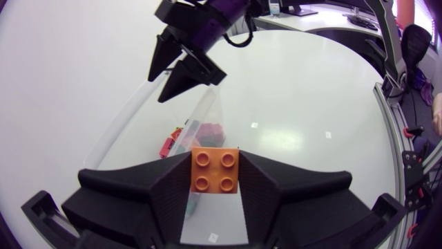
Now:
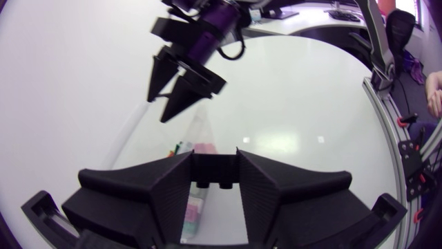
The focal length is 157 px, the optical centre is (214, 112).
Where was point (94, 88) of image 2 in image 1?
[105, 60]
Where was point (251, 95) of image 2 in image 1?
[261, 84]
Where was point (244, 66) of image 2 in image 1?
[256, 56]
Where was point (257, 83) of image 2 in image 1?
[269, 73]
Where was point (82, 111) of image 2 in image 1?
[90, 82]
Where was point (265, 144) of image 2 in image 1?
[271, 133]
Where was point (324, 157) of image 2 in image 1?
[327, 154]
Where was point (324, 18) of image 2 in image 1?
[342, 21]
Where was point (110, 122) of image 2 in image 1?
[117, 96]
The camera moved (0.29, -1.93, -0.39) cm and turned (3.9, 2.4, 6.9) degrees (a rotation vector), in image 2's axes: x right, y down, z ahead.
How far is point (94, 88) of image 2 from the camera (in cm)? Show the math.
Same point in image 1: (105, 60)
Lens distortion: too large to triangulate
Estimated depth ≈ 43.8 cm
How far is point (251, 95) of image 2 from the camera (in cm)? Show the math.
Same point in image 1: (261, 84)
Lens distortion: small
Corrected for the turn = (261, 84) rotated by (-3.9, -2.4, -6.9) degrees = (250, 90)
Shift in y = 90 − 95 = -5 px, too small to triangulate
Estimated depth ≈ 51.1 cm
